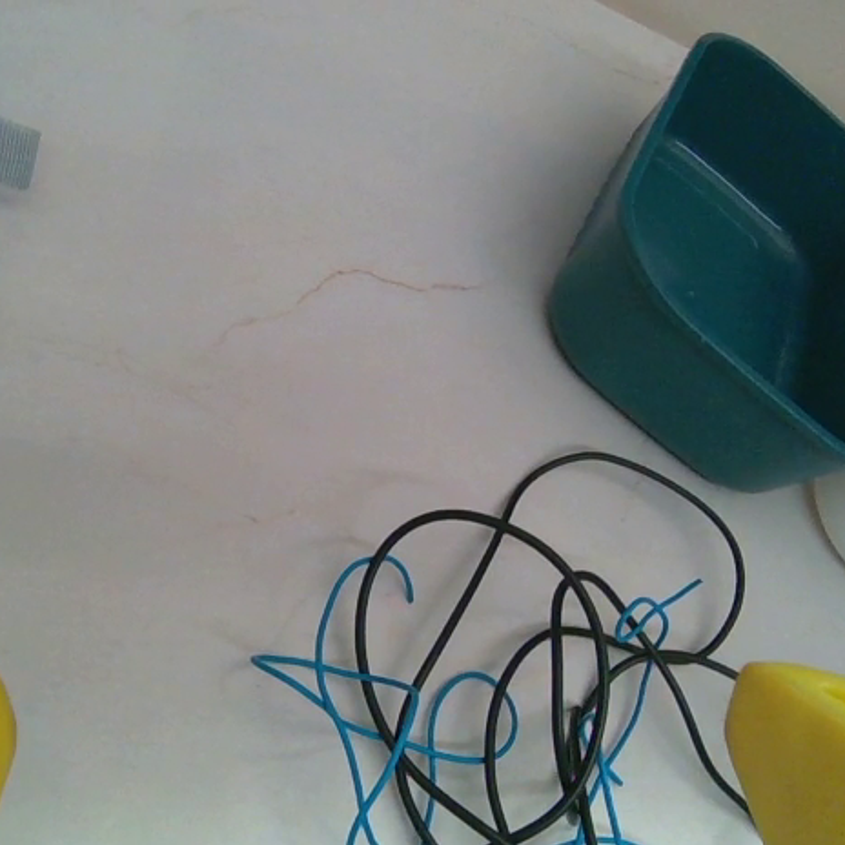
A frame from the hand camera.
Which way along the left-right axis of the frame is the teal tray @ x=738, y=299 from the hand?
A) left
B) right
B
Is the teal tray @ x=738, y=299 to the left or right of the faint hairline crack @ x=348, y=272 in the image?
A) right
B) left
A
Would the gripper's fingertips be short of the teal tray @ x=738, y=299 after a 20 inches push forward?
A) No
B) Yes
A
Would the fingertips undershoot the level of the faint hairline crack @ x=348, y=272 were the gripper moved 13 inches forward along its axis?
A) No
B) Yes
A
